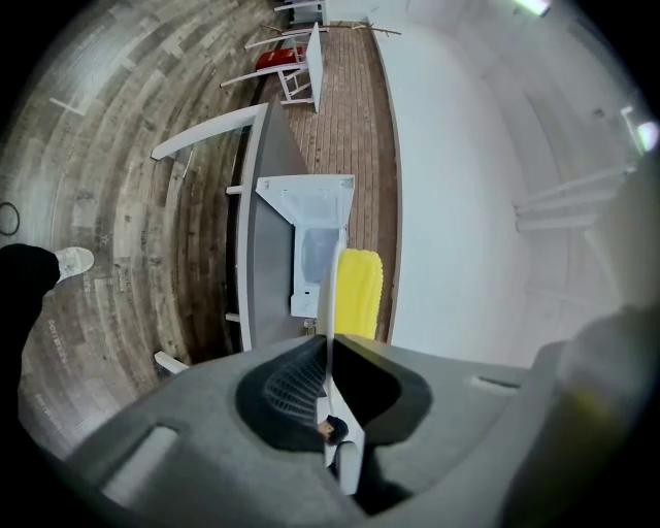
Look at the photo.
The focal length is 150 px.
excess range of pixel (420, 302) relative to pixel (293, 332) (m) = 0.277
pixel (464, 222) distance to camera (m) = 1.005
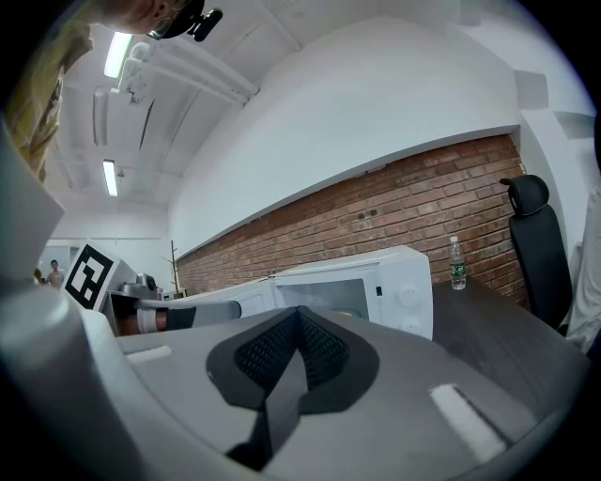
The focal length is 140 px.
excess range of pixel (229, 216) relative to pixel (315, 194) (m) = 0.334
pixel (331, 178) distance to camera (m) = 0.747
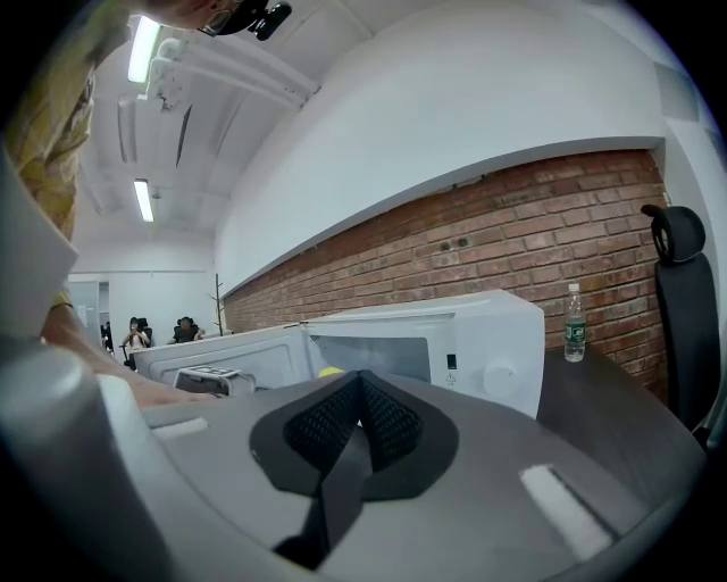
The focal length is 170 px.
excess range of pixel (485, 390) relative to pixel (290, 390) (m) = 0.070
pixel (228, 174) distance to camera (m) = 1.939
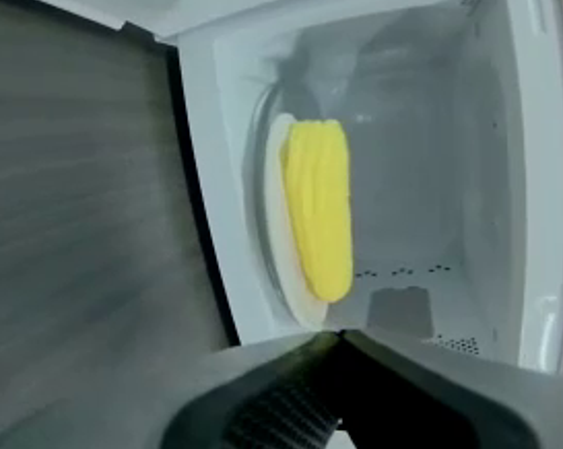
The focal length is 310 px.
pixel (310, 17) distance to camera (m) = 0.162
